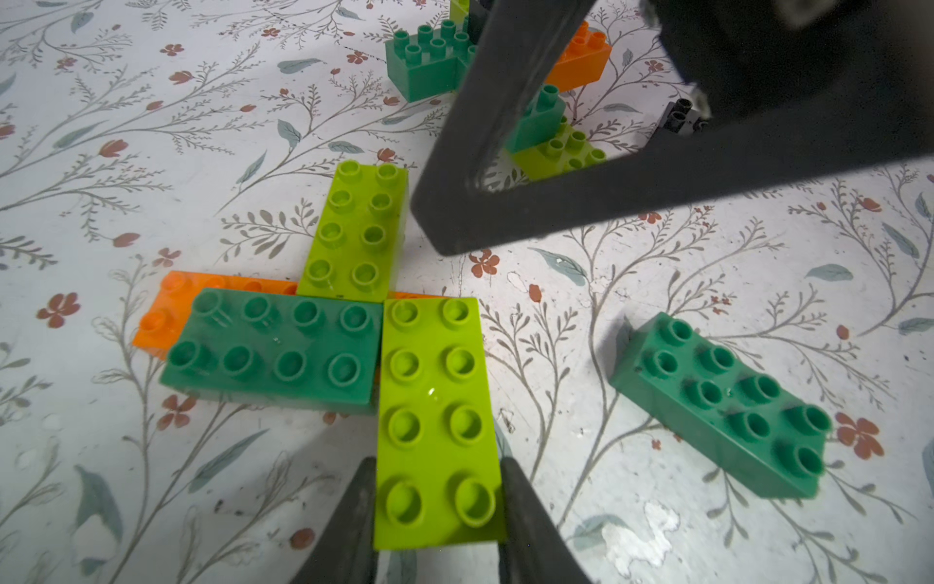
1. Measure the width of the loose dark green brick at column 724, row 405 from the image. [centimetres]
Maybe 3.6 cm.
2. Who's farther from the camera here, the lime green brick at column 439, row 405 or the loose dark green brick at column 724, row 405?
the loose dark green brick
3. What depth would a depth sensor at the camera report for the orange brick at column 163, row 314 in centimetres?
11.8 cm from the camera.
